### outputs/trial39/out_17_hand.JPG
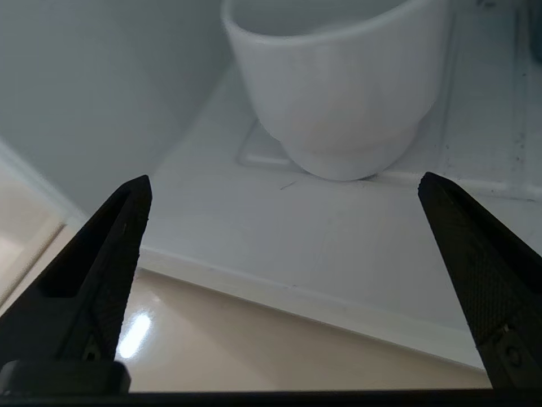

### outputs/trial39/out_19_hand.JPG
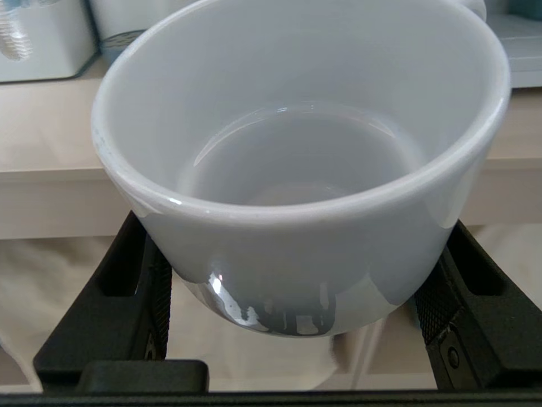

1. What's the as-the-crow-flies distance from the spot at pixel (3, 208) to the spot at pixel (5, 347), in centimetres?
Looks like 41.8 cm.
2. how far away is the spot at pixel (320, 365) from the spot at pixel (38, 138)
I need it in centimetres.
I get 59.3 cm.
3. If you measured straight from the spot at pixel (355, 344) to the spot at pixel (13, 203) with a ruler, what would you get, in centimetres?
Looks like 56.3 cm.
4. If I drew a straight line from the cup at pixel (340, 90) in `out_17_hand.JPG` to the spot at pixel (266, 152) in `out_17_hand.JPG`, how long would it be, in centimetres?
~8.1 cm
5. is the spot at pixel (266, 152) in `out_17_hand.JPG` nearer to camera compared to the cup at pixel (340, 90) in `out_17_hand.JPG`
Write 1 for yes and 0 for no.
0
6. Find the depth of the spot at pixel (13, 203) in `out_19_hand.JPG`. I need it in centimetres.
39.0 cm or so.
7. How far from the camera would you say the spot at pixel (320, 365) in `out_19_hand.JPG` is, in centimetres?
I'd say 69.3 cm.
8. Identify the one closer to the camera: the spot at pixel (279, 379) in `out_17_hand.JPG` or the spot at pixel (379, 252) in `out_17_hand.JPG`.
Looks like the spot at pixel (379, 252) in `out_17_hand.JPG`.
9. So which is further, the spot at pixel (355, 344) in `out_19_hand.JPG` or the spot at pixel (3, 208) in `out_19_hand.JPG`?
The spot at pixel (355, 344) in `out_19_hand.JPG` is the farther one.
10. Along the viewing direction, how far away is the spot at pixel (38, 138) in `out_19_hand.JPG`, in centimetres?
Its depth is about 41.7 cm.
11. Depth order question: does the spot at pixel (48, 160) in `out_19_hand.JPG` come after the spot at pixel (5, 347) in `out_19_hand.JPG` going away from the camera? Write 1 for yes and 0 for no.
0
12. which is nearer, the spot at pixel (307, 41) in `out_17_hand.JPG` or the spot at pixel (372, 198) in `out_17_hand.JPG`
Should be the spot at pixel (307, 41) in `out_17_hand.JPG`.
